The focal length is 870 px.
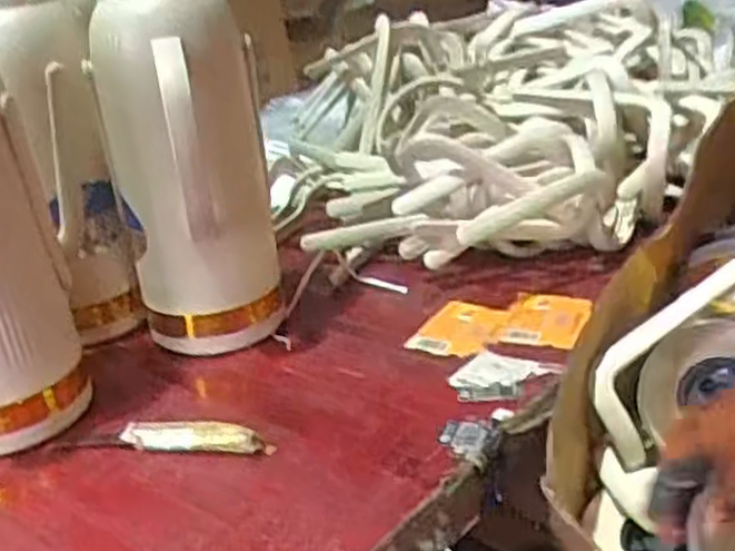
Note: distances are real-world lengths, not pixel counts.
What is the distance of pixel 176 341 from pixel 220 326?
47 mm

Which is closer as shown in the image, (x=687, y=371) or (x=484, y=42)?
(x=687, y=371)

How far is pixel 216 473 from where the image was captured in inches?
24.94

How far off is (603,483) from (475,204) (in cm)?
30.6

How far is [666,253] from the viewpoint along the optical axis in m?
0.760

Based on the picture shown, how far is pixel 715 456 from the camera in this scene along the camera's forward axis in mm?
482

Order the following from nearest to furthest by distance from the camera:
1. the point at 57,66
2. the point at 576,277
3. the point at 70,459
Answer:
the point at 70,459
the point at 57,66
the point at 576,277

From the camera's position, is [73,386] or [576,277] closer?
[73,386]

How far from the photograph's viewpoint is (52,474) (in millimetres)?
654

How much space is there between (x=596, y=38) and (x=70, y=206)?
0.692 meters

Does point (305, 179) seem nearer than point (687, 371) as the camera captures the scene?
No

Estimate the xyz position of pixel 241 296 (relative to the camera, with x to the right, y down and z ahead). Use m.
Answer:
(-0.116, 0.020, 0.798)

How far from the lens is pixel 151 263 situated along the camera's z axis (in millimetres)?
772

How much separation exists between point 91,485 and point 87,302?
0.257 metres

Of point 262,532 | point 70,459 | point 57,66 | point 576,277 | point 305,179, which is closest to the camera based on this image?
point 262,532

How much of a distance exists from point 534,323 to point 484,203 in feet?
0.482

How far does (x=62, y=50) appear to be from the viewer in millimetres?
731

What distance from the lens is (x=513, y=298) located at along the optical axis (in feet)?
2.761

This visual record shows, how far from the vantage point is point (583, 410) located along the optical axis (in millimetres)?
721

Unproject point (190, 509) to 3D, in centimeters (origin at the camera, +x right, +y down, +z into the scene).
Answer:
(-12.5, 16.5, 60.3)

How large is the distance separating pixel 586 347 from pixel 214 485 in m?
0.338

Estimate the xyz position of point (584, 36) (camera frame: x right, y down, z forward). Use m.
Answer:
(0.279, -0.308, 1.143)

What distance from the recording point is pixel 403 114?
1.134 m
